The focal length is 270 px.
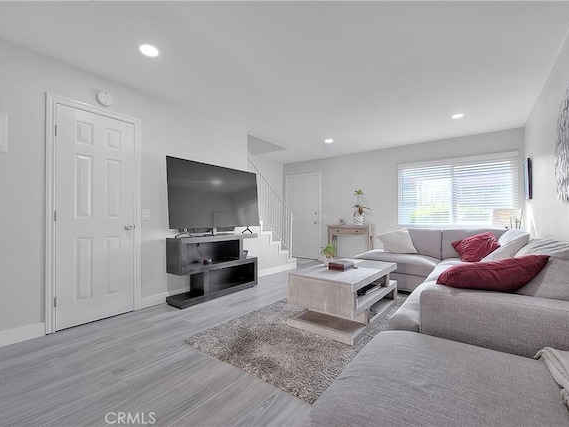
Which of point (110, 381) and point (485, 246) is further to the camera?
point (485, 246)

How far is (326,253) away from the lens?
295 centimetres

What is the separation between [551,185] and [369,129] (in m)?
2.39

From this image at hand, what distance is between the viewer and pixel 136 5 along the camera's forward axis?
1833mm

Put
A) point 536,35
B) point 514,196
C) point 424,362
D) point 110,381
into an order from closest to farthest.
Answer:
point 424,362 < point 110,381 < point 536,35 < point 514,196

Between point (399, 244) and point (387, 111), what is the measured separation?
6.46ft

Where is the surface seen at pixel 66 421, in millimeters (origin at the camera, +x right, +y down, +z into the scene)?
(-1112, 1060, 1375)

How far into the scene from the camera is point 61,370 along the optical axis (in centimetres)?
183

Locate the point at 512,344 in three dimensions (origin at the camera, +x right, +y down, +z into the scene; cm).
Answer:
(98, 56, 114)

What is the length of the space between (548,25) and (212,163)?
142 inches

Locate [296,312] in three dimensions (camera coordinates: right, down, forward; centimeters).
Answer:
(13, 104, 282)

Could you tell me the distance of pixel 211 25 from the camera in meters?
2.02

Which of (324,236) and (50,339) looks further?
(324,236)

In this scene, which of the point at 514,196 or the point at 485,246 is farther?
the point at 514,196

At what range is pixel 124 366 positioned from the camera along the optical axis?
1862mm

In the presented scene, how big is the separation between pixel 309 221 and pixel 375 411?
19.3 ft

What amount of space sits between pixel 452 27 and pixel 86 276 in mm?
3816

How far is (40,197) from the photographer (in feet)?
7.83

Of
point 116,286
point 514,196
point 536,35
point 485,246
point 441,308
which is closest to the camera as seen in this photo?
point 441,308

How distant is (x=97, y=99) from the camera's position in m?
2.73

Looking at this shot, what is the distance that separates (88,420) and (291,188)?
5938 mm

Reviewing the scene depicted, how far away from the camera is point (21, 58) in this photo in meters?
2.30

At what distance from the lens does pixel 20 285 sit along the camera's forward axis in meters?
2.26
